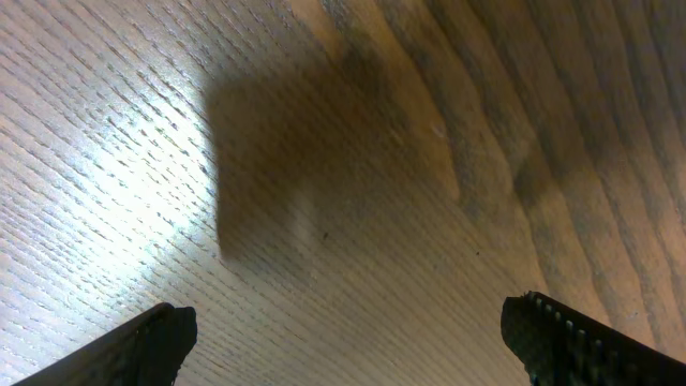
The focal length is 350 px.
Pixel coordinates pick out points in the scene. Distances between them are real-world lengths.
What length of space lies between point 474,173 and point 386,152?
31 millimetres

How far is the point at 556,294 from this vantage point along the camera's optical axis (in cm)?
14.1

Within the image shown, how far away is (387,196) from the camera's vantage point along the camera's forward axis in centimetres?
11.5

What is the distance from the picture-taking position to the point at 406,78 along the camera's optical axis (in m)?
0.099

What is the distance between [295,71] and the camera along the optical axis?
0.313 feet

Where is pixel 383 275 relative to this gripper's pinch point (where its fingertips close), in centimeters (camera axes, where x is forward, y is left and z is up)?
(3.3, -1.5, 0.4)

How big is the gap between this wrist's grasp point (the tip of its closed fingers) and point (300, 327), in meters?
0.046

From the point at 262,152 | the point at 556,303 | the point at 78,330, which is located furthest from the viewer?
the point at 78,330

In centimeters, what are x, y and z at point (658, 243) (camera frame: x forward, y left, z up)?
(13.5, -12.3, -2.0)

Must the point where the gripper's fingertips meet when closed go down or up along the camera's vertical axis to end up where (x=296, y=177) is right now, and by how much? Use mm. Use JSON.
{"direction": "up", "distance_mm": 39}

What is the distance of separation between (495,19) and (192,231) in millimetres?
110

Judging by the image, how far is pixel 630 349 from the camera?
0.209 feet

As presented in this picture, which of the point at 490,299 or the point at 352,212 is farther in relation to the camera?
the point at 490,299

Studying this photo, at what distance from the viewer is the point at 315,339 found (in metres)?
0.138

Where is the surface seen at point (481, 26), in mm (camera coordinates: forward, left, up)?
(95, -37, 46)

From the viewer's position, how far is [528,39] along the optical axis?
9.8cm

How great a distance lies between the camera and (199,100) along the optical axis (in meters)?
0.096

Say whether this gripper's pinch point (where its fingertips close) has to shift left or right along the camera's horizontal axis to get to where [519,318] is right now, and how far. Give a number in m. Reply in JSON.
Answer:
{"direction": "right", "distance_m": 0.050}

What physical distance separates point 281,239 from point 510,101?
0.278ft

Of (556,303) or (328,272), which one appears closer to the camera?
(556,303)

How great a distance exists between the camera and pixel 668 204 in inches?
5.03

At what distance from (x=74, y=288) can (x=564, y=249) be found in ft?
0.580

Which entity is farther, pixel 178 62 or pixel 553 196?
pixel 553 196

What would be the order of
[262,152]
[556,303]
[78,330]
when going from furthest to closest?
[78,330] > [262,152] > [556,303]

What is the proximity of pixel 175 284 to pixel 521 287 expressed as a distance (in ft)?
0.429

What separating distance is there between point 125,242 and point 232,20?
0.077 metres

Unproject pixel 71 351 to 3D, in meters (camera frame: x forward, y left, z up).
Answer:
(0.128, 0.102, -0.059)
